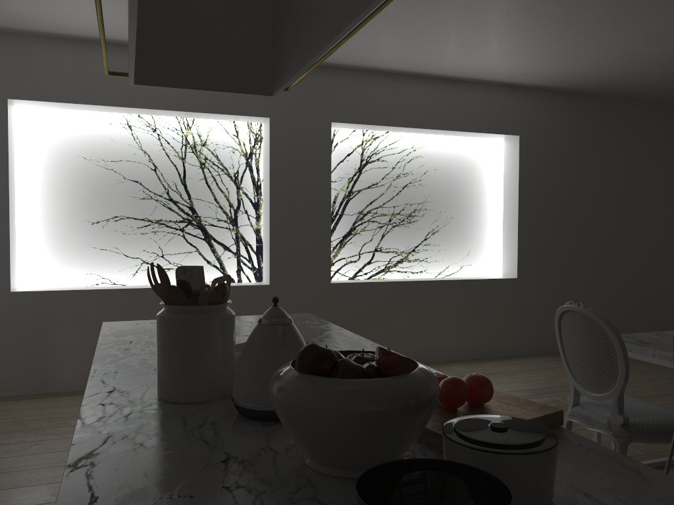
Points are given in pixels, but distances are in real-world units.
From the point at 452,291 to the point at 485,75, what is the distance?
1.80 m

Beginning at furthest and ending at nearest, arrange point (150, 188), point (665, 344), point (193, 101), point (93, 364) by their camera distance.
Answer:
1. point (150, 188)
2. point (193, 101)
3. point (665, 344)
4. point (93, 364)

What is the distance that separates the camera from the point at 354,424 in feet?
2.67

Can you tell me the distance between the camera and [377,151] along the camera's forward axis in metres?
5.13

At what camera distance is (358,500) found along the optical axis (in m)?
0.64

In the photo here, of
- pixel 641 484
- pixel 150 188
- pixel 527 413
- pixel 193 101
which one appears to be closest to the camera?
pixel 641 484

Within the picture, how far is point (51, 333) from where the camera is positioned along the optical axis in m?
3.93

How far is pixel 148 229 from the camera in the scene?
14.8 ft

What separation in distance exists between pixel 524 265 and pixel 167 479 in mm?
4758

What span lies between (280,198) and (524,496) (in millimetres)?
3815

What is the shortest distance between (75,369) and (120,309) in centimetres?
50

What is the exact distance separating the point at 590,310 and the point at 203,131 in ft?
11.0

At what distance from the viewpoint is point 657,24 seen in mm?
3573

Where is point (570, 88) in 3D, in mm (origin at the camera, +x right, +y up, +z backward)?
(2074, 1456, -5175)

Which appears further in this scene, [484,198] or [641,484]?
[484,198]

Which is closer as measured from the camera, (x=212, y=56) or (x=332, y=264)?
(x=212, y=56)

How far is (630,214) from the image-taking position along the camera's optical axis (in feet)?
18.4

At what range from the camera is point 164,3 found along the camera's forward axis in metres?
1.58

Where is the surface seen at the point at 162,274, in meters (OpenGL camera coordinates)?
(-0.38, -0.05, -1.27)

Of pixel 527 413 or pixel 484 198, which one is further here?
pixel 484 198

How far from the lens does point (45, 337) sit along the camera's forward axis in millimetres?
3920

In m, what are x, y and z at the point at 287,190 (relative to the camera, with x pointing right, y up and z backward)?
(-0.38, 0.47, -4.45)

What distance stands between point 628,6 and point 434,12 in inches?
42.8
